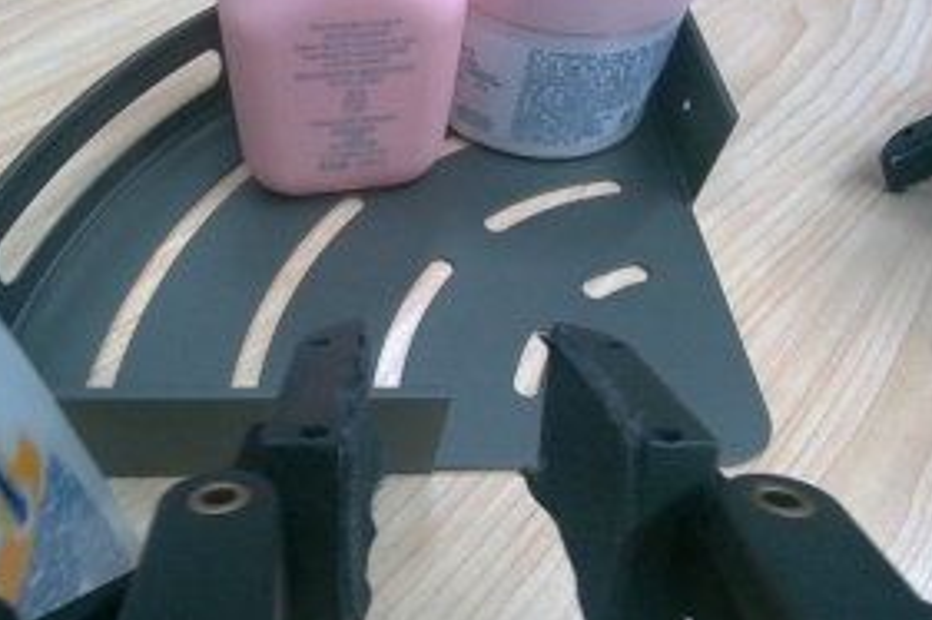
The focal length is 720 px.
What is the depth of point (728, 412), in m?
0.208
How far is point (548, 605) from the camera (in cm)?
17.7
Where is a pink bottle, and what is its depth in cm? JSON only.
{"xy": [339, 31], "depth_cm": 19.2}
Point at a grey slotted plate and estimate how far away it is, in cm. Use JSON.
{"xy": [160, 422], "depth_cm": 16.5}
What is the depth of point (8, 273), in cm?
22.0
